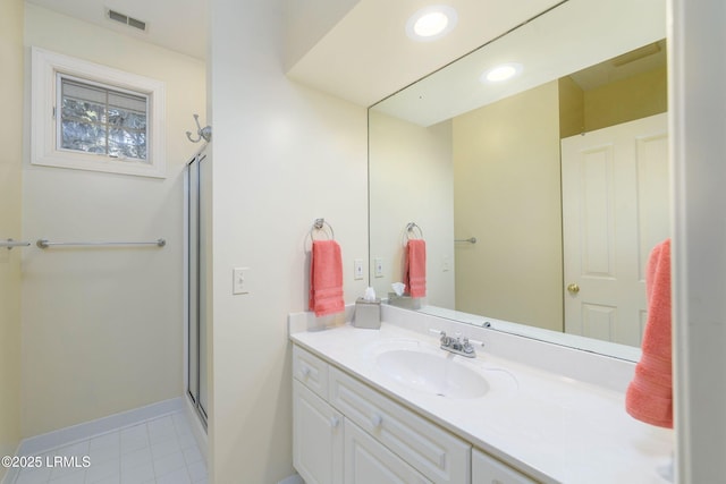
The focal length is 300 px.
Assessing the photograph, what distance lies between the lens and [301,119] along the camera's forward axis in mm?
1574

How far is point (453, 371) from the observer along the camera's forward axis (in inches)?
47.7

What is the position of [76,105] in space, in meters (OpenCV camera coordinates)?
(-1.93, -0.92, 2.02)

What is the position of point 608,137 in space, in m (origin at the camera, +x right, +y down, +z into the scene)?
(0.87, -0.37, 1.05)

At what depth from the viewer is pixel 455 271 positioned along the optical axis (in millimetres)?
1540

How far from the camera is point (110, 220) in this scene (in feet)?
6.75

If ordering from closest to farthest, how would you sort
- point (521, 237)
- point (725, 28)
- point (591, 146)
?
point (725, 28) < point (591, 146) < point (521, 237)

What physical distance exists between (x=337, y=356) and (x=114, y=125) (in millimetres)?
2311

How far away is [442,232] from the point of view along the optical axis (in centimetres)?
162

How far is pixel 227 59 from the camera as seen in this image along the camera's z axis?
137cm

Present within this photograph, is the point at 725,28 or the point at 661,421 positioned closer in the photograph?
the point at 725,28

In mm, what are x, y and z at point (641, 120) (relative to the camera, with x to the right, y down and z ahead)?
(911, -397, 978)

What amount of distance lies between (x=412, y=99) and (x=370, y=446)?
1.68 metres

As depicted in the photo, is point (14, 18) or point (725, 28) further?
point (14, 18)

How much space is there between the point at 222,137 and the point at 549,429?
1.56 m

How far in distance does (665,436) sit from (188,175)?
2679mm

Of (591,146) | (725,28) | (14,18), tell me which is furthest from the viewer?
(14,18)

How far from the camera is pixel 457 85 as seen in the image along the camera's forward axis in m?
1.50

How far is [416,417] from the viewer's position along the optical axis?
34.0 inches

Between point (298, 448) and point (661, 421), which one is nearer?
point (661, 421)

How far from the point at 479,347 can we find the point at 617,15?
1307mm

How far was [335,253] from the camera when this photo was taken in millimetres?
1603

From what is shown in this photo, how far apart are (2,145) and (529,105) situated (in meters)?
2.59
